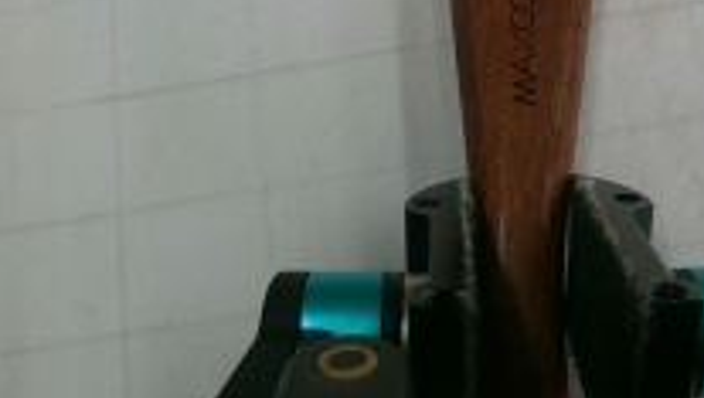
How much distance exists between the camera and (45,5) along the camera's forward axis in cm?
13.8

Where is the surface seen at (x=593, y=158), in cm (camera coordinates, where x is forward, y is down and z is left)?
(11.2, -0.6, -3.8)

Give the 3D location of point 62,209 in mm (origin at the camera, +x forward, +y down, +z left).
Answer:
(125, 2, 46)

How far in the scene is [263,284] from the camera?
0.378 ft

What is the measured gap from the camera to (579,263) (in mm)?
85

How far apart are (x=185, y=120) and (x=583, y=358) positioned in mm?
76

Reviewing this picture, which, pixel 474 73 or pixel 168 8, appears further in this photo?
pixel 168 8

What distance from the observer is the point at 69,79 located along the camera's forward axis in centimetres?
13.2

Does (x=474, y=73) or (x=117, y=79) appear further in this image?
(x=117, y=79)

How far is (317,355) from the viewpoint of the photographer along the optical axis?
6.7cm

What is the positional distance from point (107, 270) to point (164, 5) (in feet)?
0.153

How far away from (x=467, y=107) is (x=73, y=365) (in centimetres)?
7.1

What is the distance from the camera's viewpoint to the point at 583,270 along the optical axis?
83 mm

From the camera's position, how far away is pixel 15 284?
123mm

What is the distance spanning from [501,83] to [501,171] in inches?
0.46

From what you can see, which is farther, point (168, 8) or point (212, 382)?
point (168, 8)

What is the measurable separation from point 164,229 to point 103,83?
29mm

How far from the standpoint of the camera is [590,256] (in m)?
0.082

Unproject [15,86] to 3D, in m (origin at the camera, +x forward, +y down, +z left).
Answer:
(0.134, -0.019, 0.056)

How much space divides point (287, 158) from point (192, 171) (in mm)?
16

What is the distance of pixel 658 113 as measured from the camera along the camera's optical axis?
11.2cm
